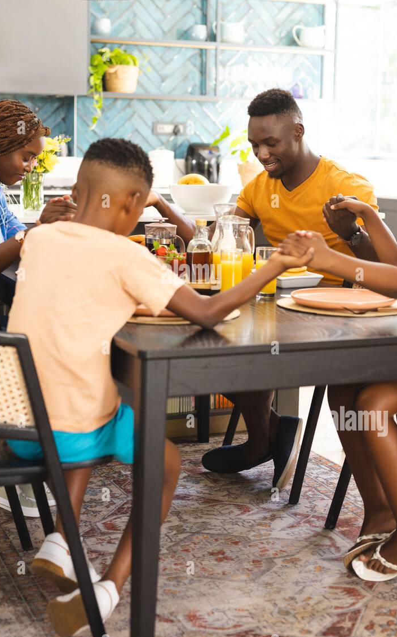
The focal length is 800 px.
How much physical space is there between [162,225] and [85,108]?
3319 mm

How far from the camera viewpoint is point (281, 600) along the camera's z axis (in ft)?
5.87

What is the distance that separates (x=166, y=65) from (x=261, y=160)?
309 centimetres

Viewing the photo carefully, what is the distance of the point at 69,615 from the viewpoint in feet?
5.04

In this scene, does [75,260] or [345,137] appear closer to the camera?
[75,260]

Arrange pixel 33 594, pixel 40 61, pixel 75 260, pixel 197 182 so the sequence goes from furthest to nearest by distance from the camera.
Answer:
pixel 40 61 → pixel 197 182 → pixel 33 594 → pixel 75 260

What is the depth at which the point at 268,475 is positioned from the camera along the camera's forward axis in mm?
2560

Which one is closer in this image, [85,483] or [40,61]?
[85,483]

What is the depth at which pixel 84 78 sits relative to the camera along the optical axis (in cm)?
480

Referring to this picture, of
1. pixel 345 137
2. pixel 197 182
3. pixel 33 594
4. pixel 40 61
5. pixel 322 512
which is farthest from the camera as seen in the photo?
pixel 345 137

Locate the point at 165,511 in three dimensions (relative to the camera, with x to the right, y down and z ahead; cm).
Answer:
(-6, 37, 155)

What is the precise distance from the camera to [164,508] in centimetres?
155

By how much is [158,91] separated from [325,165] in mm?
3029

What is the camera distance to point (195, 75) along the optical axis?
17.6 ft

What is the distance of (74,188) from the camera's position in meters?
1.60

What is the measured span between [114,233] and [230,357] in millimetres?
381

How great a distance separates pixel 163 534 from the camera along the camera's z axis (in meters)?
2.13

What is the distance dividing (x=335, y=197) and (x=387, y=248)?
0.20m

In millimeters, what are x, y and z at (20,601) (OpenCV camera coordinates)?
(-392, 622, 1767)

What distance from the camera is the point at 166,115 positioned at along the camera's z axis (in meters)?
5.35

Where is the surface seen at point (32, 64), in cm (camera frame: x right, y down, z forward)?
(-98, -150, 467)

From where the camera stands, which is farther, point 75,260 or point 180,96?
point 180,96

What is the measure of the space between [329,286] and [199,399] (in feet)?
2.47
